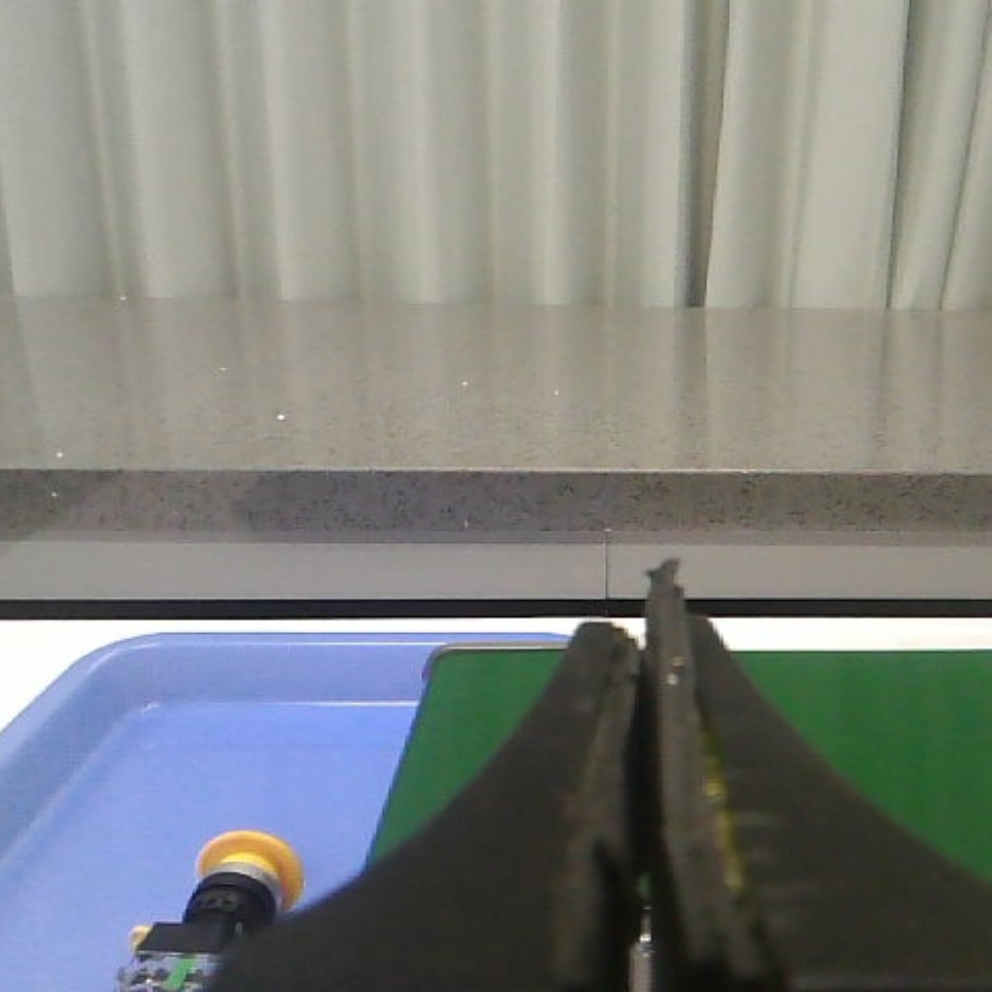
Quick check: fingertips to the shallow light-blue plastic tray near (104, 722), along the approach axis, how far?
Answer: 30.5 cm.
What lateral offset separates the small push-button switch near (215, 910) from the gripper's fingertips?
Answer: 13.6 cm left.
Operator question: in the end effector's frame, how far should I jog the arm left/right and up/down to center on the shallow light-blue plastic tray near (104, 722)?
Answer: 24.2 cm left, 20.8 cm down.
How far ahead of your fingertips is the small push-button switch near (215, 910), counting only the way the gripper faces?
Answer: 16.6 cm.
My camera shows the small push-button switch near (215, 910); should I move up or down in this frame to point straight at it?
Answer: Down.
